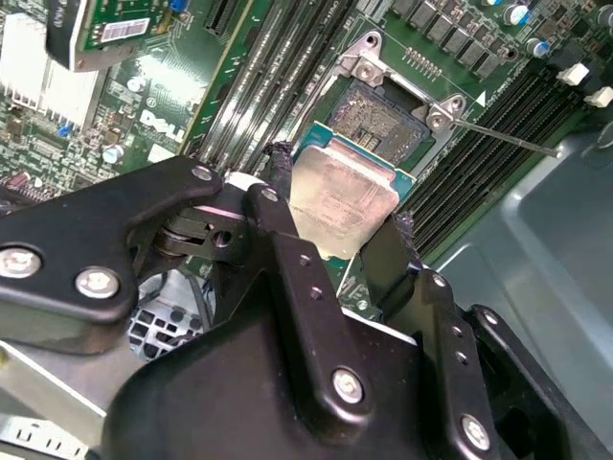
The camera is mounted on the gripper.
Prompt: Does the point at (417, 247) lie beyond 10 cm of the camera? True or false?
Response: true

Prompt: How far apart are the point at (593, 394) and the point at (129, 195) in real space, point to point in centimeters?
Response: 17.1 cm

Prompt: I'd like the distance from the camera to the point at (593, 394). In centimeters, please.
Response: 14.0 cm

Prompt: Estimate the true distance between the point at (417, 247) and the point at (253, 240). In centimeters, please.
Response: 17.5 cm

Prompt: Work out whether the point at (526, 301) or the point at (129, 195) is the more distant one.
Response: the point at (526, 301)

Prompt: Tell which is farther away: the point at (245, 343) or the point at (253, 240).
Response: the point at (253, 240)

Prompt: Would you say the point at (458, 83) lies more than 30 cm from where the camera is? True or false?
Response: false

